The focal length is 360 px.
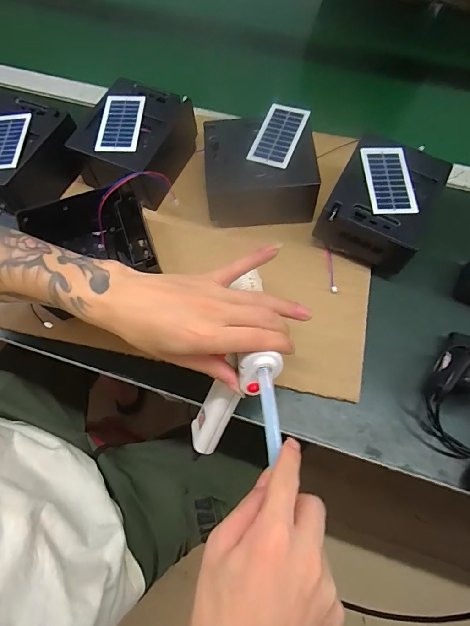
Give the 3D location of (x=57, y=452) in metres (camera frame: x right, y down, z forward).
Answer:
(-0.247, 0.195, 0.507)

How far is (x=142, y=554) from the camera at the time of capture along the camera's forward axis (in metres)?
0.511

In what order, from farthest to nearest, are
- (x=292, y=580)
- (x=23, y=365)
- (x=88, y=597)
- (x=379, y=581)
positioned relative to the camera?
(x=379, y=581)
(x=23, y=365)
(x=88, y=597)
(x=292, y=580)

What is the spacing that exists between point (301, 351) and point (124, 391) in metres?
0.802

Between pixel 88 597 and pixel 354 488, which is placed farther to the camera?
pixel 354 488

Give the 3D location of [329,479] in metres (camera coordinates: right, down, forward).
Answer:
(0.296, 0.520, 1.136)

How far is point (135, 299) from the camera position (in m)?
0.304

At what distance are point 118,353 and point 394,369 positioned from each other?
0.329 metres

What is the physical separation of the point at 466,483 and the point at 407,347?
0.152 m

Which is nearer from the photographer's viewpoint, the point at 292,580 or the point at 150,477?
the point at 292,580

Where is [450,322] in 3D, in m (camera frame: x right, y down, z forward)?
(0.262, 0.011, 0.442)

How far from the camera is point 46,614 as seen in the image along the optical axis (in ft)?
1.147

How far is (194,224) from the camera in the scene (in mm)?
495

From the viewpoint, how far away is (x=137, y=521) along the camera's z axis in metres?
0.516

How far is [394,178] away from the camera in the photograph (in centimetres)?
42.8

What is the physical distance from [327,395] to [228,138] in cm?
33.7

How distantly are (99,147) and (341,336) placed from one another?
38.1 cm

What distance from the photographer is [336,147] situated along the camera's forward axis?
1.739 ft

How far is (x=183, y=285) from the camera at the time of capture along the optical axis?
313mm

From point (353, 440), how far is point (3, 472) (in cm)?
42.0

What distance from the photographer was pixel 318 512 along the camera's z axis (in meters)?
0.255

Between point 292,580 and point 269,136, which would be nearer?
point 292,580

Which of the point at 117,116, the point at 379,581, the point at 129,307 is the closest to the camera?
the point at 129,307
